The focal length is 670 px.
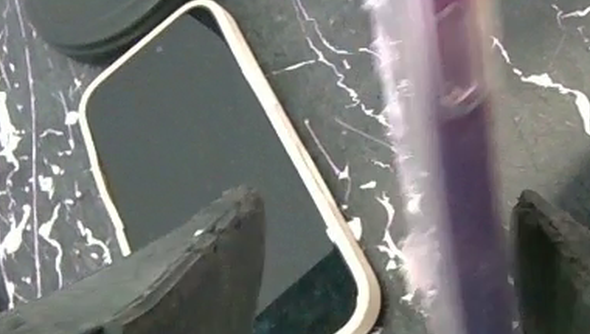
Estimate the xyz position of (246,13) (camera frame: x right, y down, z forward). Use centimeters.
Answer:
(-1.9, -6.3, 27.6)

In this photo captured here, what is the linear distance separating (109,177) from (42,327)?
199mm

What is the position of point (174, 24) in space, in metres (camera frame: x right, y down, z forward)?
(-0.047, -0.058, 0.277)

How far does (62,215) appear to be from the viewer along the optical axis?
0.295 meters

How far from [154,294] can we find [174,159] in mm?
171

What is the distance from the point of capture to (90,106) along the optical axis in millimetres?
289

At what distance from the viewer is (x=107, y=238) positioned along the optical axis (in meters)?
0.278

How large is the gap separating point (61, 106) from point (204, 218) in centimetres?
21.2

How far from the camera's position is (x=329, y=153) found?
0.777 ft

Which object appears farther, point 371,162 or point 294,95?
point 294,95

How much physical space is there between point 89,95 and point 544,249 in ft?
0.749

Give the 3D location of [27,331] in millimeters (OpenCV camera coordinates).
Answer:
(-28, 17, 77)

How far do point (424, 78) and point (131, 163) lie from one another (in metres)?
0.205

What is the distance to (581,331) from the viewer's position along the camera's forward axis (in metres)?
0.089

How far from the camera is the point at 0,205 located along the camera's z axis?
0.316m

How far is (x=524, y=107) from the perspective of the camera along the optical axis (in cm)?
20.5

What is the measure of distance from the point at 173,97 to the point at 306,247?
0.087 meters

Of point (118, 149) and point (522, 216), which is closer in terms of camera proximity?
point (522, 216)

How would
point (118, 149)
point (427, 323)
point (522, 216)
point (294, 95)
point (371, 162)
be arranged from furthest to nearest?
point (118, 149)
point (294, 95)
point (371, 162)
point (427, 323)
point (522, 216)

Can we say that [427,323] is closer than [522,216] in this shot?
No

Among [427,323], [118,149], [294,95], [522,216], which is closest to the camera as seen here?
[522,216]

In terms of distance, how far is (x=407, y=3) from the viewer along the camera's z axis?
2.96 inches

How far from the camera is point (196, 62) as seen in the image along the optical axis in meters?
0.266
